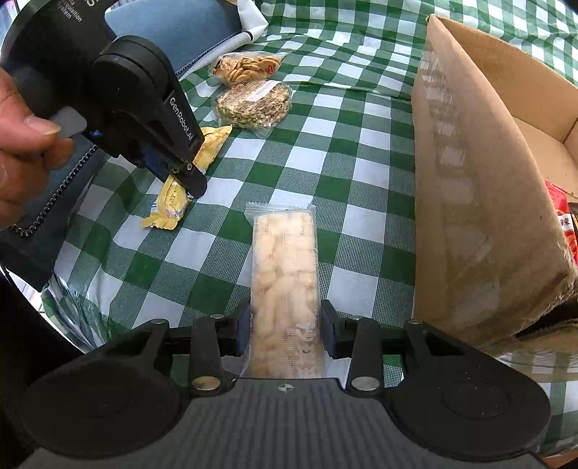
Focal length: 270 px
I'm checking: the spot at (337, 233) further than 50 cm from the camera? Reply YES or NO.
NO.
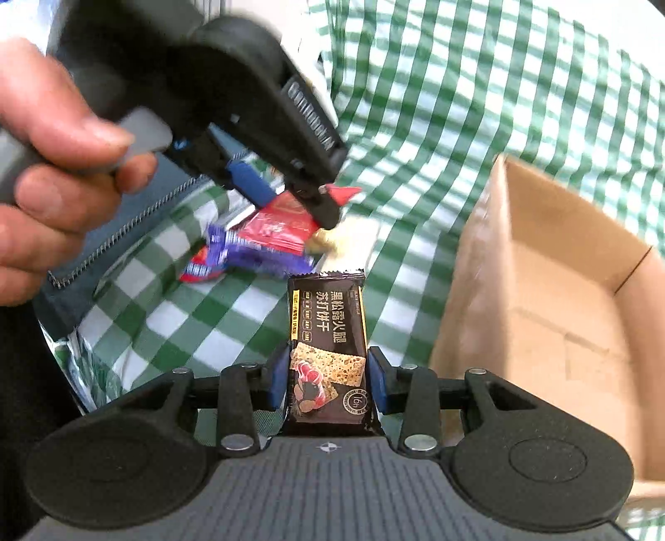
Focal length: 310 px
I'm checking: the spot at (380, 50) further than 66 cm from the camera? Reply YES or NO.
NO.
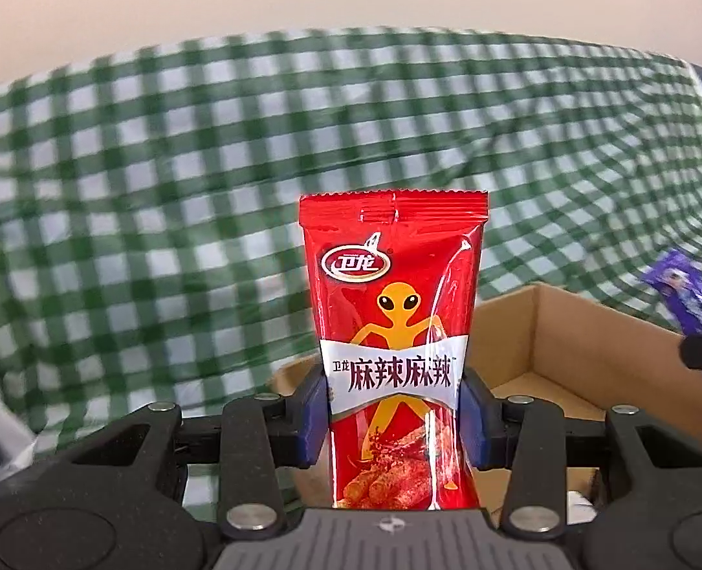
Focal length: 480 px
I'm checking: the spot at (189, 158) further than 110 cm from the camera? Reply YES or NO.
NO.
